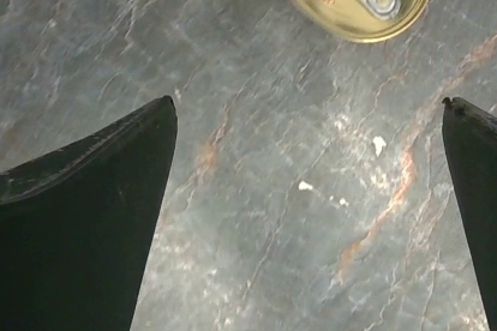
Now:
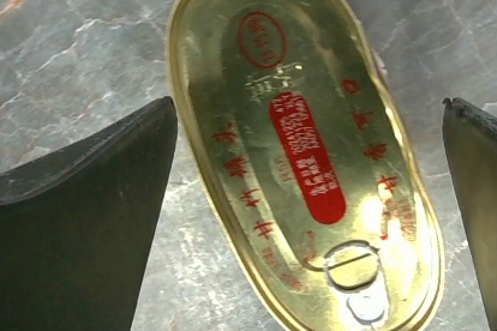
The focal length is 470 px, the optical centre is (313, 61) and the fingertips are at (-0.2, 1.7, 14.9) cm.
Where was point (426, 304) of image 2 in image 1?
out of view
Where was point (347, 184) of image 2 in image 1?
out of view
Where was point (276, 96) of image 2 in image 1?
out of view
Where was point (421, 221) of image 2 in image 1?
out of view
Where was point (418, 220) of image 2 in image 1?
out of view
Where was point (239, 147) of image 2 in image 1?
out of view
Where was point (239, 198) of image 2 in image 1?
out of view
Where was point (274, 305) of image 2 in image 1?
[315, 17]
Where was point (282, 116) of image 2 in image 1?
out of view
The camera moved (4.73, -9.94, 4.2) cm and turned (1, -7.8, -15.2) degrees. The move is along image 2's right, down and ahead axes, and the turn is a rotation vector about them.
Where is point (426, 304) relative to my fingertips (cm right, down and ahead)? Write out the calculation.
Same point in image 1: out of view, so can't triangulate
Depth by eye ≈ 16.5 cm
Right of the camera = (x - centre x) × depth / focal length = (426 - 313) × 16.5 / 470 = 4.0 cm
Down from the camera = (y - centre y) × depth / focal length = (304 - 61) × 16.5 / 470 = 8.5 cm
Offset = (right, down, depth) - fingertips = (4.0, 8.5, 16.5) - (-0.2, 1.7, 14.9) = (4.2, 6.8, 1.6) cm
Between the fingers? no
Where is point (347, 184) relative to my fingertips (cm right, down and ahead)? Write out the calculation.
Same point in image 1: out of view, so can't triangulate
Depth by eye ≈ 16.5 cm
Right of the camera = (x - centre x) × depth / focal length = (347 - 313) × 16.5 / 470 = 1.2 cm
Down from the camera = (y - centre y) × depth / focal length = (184 - 61) × 16.5 / 470 = 4.3 cm
Offset = (right, down, depth) - fingertips = (1.2, 4.3, 16.5) - (-0.2, 1.7, 14.9) = (1.4, 2.6, 1.6) cm
Between the fingers? no
